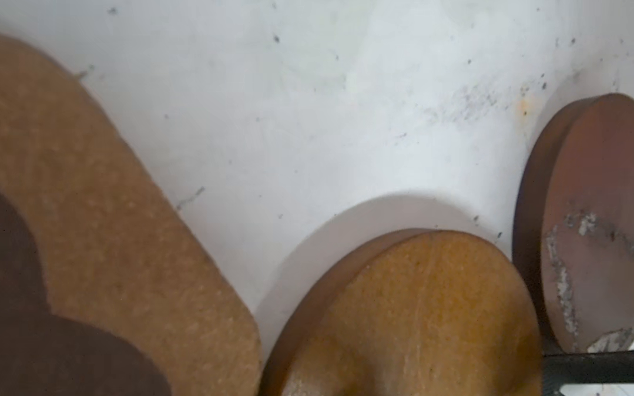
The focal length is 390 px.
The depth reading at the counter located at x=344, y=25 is 10.9 centimetres.
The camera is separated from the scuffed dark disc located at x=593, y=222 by 15.1 centimetres.
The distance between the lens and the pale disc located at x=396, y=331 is 10.2 centimetres.
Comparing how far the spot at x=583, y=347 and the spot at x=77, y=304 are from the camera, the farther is the spot at x=583, y=347.
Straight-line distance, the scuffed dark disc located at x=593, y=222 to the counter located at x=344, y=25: 12.2 centimetres.
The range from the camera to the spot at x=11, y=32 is 7.7 centimetres.
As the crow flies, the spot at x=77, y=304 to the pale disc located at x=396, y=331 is 7.2 centimetres.
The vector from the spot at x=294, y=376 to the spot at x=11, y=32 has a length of 8.2 centimetres.
